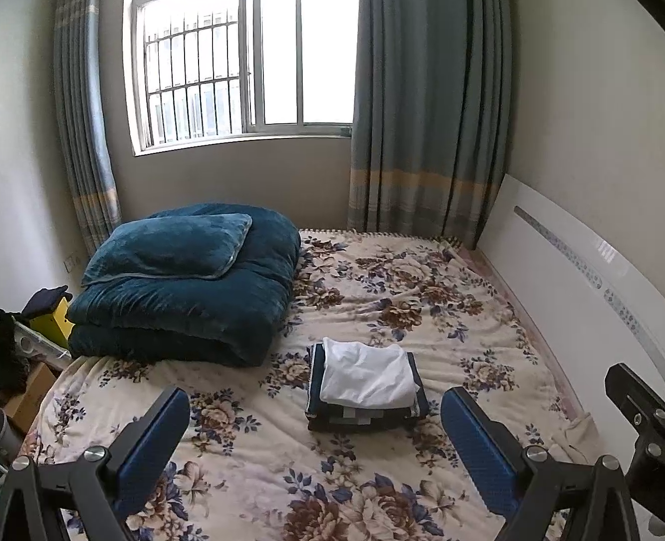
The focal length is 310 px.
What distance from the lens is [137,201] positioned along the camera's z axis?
1874mm

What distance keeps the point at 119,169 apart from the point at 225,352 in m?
1.811

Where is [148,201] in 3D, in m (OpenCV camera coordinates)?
(-1.312, -0.524, 1.877)

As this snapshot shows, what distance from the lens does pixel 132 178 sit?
1.784 meters

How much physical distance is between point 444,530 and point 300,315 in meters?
0.870

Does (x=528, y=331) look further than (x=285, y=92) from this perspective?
No

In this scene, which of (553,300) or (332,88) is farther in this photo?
(332,88)

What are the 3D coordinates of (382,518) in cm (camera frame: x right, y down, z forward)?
(12.2, 55.6, 51.8)

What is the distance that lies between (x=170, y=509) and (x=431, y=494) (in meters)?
0.626

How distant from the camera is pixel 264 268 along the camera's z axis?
42.14 inches

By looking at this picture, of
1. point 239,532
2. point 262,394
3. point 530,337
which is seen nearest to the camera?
point 239,532

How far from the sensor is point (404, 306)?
1.211 m

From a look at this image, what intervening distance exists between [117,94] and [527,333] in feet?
9.335

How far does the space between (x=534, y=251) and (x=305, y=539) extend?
5.127 ft

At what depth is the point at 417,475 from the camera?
61.8 centimetres

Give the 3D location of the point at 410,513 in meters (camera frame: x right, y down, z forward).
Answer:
(0.191, 0.558, 0.530)

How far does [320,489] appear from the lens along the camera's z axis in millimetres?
575

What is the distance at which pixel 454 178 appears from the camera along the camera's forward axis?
1.794m

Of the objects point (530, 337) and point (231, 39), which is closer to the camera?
point (530, 337)

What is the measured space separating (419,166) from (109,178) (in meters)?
2.149

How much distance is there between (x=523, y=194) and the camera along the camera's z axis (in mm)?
1482

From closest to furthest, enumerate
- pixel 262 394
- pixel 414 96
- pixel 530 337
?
pixel 262 394 < pixel 530 337 < pixel 414 96

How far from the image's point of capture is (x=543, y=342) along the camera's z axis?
43.05 inches
